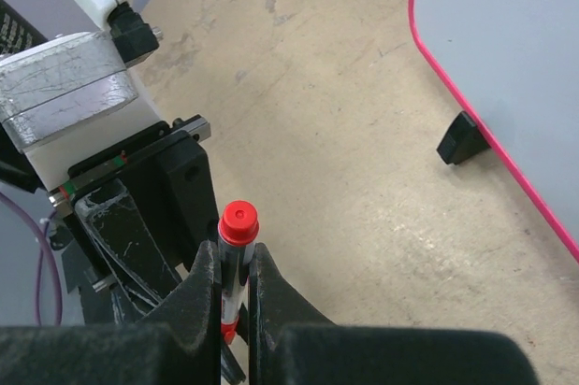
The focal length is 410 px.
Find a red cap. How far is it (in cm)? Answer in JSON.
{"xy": [238, 227], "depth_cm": 10.7}
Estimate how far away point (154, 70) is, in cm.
55.3
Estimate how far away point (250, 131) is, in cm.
38.4
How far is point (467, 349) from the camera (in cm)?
3.3
